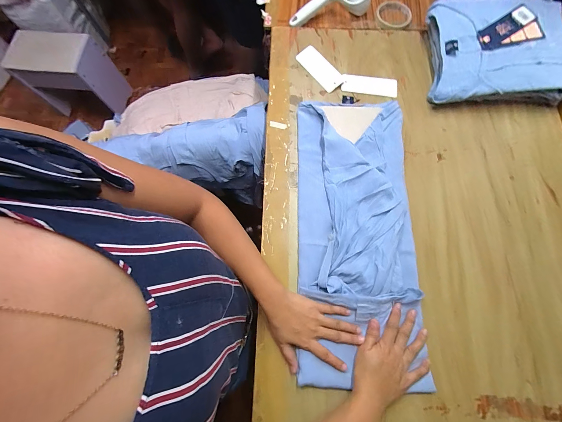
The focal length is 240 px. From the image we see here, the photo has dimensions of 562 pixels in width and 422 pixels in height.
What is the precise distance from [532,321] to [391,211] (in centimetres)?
29.4

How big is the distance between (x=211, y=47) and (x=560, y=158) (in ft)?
5.673

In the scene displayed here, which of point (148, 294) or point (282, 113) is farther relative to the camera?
point (282, 113)

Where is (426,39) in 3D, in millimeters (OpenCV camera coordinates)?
(333, -392, 559)

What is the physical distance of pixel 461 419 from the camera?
14.37 inches

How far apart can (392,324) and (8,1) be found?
2097 mm

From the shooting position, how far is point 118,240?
0.187 metres

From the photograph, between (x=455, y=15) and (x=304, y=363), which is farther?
(x=455, y=15)

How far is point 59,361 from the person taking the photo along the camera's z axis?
0.146m

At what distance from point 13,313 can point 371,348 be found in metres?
0.393

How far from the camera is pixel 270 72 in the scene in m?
0.561

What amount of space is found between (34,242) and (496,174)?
664 mm

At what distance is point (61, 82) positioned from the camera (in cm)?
128.4

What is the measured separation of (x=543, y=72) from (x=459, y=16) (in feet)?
0.635

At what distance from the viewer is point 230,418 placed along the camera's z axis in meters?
1.025

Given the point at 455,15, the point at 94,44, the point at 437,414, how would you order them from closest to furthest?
1. the point at 437,414
2. the point at 455,15
3. the point at 94,44

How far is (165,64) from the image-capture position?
172.5 centimetres

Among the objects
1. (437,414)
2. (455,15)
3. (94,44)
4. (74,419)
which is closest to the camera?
(74,419)

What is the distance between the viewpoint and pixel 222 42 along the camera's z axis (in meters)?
1.480

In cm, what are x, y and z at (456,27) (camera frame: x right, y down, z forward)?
(35.5, -36.9, 49.4)

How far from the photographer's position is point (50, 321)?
5.70 inches

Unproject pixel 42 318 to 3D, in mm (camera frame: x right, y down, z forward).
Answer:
(-138, 62, 142)

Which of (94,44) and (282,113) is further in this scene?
(94,44)
